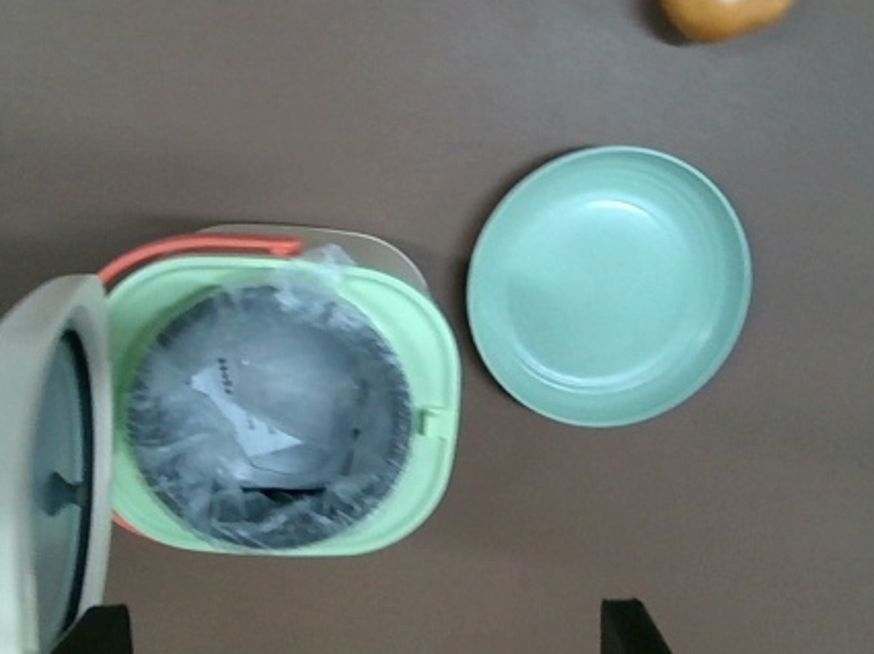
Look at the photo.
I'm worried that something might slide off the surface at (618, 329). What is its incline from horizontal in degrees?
1°.
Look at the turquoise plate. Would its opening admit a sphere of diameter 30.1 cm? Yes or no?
No.
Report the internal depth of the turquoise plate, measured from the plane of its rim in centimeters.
1.9 cm.
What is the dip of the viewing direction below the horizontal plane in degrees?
73°.
